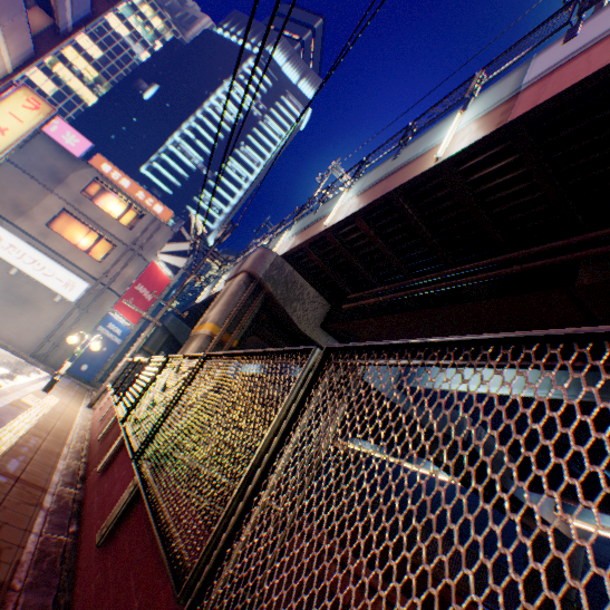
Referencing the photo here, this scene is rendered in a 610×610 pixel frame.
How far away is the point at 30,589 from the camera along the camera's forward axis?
2.78m

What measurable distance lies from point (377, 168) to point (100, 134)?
52.6 meters

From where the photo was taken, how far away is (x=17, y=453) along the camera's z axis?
538cm

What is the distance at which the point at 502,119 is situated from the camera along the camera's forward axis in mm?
7456

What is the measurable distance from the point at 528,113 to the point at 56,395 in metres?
15.7

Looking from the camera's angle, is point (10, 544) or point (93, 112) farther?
point (93, 112)

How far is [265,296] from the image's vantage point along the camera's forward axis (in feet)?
53.2

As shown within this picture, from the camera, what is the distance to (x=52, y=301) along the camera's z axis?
21909 millimetres

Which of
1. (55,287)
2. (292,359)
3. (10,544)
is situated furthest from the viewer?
(55,287)

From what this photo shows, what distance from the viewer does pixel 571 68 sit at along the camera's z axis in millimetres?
6578

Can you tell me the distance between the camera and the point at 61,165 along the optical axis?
23130 millimetres

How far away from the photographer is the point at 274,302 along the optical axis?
16161 millimetres

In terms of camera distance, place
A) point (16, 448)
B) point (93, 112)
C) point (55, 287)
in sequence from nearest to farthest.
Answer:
point (16, 448) → point (55, 287) → point (93, 112)

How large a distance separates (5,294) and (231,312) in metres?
15.3

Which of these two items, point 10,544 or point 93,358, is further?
point 93,358

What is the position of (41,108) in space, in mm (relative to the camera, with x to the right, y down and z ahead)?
(-10199, -7614, 14085)

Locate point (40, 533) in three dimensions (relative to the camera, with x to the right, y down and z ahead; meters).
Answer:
(-2.70, 2.34, 3.65)

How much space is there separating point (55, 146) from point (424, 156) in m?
24.1

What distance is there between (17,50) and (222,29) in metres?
62.2

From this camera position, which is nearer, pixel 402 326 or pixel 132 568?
pixel 132 568

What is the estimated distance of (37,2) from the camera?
14.5m

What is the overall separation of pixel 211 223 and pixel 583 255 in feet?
179

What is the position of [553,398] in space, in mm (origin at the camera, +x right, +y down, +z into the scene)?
(8500, 3199, 12034)
